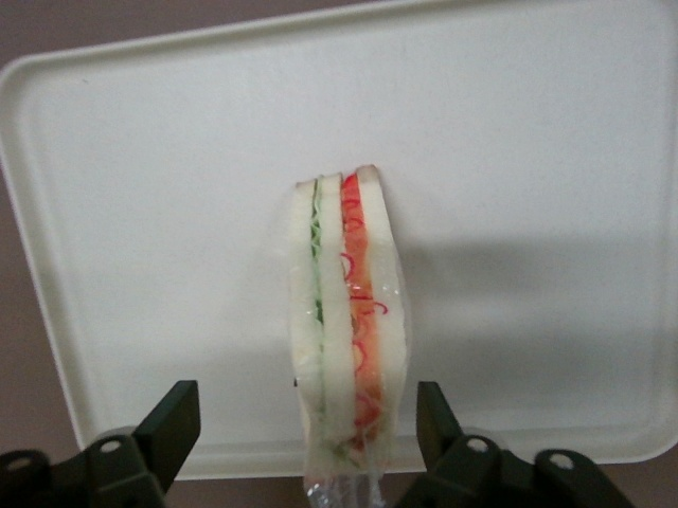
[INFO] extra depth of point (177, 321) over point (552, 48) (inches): 2
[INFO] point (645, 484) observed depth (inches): 10
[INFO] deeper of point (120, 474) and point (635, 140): point (635, 140)
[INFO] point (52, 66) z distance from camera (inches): 9
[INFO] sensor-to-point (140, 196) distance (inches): 10
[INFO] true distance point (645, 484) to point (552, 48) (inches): 10
